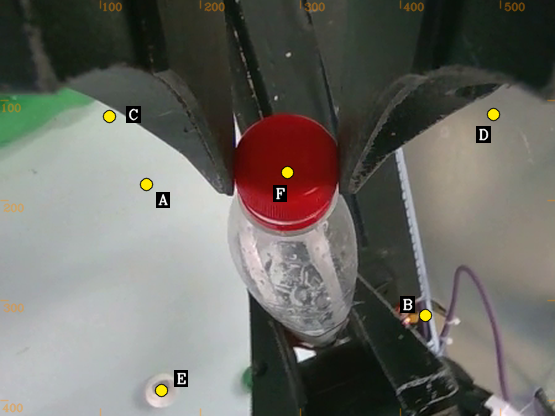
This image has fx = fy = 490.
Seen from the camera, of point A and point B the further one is point B.
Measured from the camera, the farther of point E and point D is point D.
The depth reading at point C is 37.6 centimetres.
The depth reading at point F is 14.2 centimetres.
